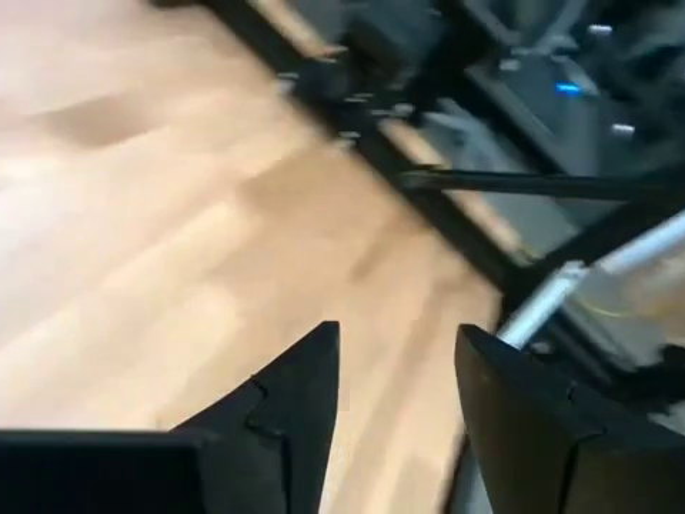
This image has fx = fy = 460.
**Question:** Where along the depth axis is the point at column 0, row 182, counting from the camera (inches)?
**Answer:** 13.1 inches

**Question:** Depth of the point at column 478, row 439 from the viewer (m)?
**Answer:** 0.090 meters

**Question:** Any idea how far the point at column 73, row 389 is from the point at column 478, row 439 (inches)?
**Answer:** 11.1 inches

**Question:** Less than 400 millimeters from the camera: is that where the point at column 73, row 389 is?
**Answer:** yes

